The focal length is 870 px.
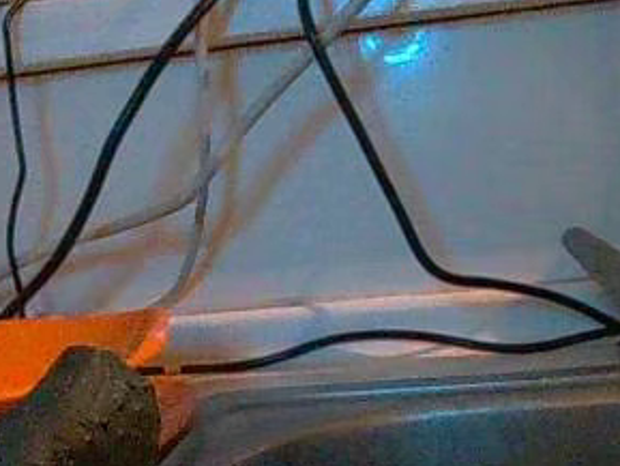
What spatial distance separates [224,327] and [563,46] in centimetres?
26.3

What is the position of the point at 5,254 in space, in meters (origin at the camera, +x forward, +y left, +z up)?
(0.572, 0.194, -0.015)

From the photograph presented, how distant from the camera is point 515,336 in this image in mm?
498

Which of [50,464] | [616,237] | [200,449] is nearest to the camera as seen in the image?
[50,464]

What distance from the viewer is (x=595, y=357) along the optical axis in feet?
1.54

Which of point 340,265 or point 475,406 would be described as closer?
point 475,406

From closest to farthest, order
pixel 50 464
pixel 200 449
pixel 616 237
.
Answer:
pixel 50 464, pixel 200 449, pixel 616 237

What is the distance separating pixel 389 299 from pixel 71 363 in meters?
0.44

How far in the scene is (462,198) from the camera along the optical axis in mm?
515

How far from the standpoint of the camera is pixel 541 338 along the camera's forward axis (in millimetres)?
493

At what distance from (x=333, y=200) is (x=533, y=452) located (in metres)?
0.20

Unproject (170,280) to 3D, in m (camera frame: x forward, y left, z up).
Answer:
(0.560, 0.088, -0.031)

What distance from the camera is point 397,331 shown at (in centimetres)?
51.8

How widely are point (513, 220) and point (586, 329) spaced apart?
0.255ft

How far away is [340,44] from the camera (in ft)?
1.69

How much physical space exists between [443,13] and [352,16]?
0.202ft

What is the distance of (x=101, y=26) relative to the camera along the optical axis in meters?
0.53

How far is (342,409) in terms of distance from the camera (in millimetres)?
445

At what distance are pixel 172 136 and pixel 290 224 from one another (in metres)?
0.09

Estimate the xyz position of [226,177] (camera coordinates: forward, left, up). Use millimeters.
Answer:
(544, 51, 33)

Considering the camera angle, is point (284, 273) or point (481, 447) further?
point (284, 273)

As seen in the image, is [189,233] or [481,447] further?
[189,233]

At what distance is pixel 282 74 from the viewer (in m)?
0.48
